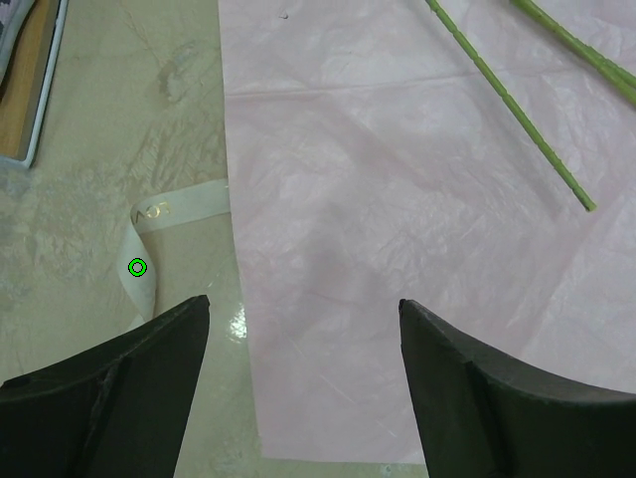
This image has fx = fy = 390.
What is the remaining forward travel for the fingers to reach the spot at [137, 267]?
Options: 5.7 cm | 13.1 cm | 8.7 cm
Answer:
8.7 cm
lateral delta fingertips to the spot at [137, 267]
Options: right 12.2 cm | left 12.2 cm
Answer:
left 12.2 cm
